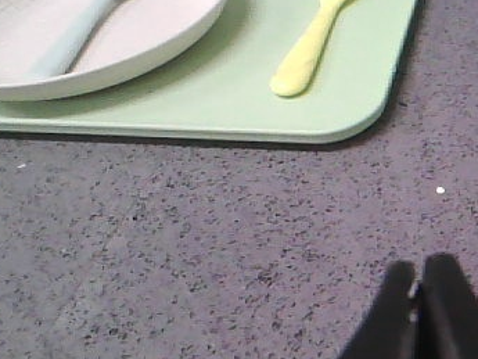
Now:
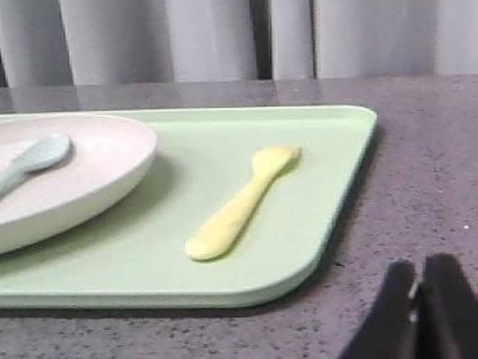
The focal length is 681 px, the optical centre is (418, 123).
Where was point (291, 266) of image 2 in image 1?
[362, 108]
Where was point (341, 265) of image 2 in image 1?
[405, 105]
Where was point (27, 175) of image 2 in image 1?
[116, 0]
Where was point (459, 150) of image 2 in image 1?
out of view
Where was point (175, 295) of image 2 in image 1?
[269, 135]
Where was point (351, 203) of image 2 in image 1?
[411, 39]
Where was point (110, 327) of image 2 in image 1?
[219, 156]
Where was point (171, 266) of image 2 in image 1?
[259, 101]
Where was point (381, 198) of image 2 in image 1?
[439, 35]
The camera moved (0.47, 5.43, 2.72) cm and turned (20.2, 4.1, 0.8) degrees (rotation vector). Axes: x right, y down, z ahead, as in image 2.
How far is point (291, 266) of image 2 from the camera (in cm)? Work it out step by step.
In image 1: (362, 108)
Lens distortion: small
With the camera's turn undone = (362, 108) rotated by (-20.2, -4.1, -0.8) degrees = (309, 359)
Shift in y = 359 - 266 = 93 px
Pixels from centre = 359 - 123 = 236 px
Depth = (focal length * move down - pixels from centre * move ahead) / shift = (681 * 5.43 - 236 * 2.72) / 93 = (3697.83 - 641.92) / 93 = 3055.91 / 93 = 32.9 cm
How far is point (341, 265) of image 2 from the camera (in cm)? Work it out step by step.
In image 1: (405, 105)
Lens distortion: small
With the camera's turn undone = (405, 105) rotated by (-20.2, -4.1, -0.8) degrees = (355, 354)
Shift in y = 354 - 265 = 89 px
Pixels from centre = 354 - 123 = 231 px
Depth = (focal length * move down - pixels from centre * move ahead) / shift = (681 * 5.43 - 231 * 2.72) / 89 = (3697.83 - 628.32) / 89 = 3069.51 / 89 = 34.5 cm
